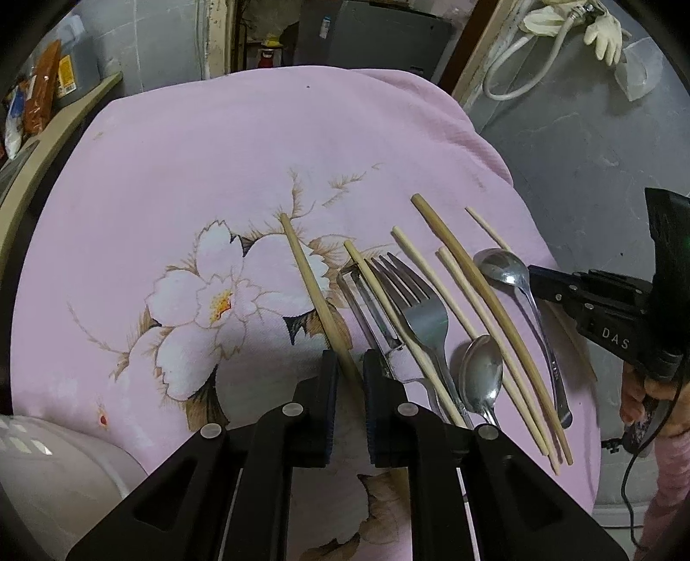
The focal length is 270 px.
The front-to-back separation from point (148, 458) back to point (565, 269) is 47.8 cm.
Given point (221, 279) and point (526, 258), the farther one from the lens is point (526, 258).
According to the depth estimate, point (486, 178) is 21.6 cm from the camera.
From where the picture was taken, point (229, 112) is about 18.3 cm away.
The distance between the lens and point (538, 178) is 57.5 cm.
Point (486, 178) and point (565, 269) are 59.3 cm apart.
